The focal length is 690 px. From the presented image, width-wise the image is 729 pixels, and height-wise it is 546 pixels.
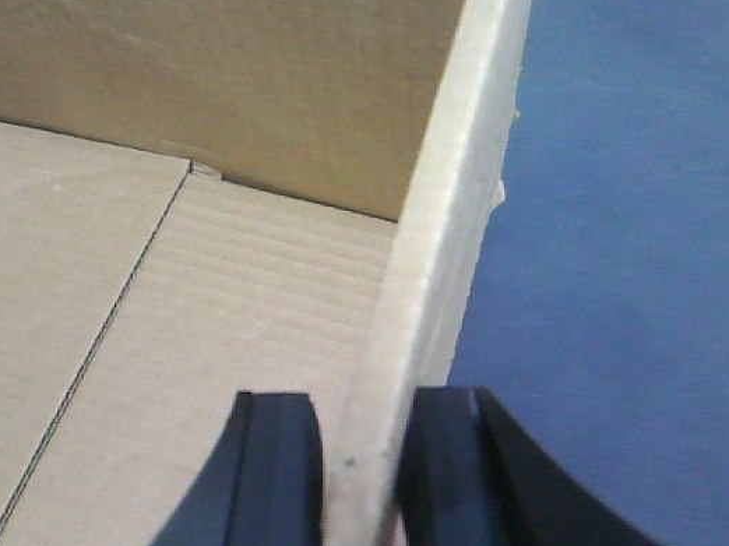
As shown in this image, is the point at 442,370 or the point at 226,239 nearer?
the point at 442,370

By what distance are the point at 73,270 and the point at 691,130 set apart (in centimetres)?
55.6

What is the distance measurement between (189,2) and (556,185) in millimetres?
434

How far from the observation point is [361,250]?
33.3 centimetres

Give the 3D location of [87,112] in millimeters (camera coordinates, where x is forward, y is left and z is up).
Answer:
(342, 138, 80)

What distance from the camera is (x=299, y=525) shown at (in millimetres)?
76

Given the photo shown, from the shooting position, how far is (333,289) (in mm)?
324

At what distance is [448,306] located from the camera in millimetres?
146

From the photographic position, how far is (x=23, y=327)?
0.32 m

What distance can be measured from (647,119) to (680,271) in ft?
0.58

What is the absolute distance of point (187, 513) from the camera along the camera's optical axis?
76 mm

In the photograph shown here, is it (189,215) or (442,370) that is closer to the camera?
(442,370)

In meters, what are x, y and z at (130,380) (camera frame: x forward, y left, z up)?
(0.307, 0.103, -0.048)

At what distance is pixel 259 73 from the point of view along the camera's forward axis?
0.903 feet

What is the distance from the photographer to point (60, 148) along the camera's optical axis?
14.43 inches

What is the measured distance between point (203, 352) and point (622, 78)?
55.2 centimetres

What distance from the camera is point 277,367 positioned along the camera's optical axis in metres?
0.30

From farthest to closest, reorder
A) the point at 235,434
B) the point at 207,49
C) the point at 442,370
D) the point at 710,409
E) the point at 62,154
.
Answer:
1. the point at 710,409
2. the point at 62,154
3. the point at 207,49
4. the point at 442,370
5. the point at 235,434

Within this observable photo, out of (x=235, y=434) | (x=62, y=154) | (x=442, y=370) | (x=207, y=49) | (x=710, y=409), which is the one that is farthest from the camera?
(x=710, y=409)

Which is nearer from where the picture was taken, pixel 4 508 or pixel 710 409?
pixel 4 508

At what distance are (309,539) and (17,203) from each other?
334mm

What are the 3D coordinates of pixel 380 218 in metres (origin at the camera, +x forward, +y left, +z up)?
(0.344, -0.008, 0.027)

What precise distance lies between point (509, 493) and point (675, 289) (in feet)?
1.72
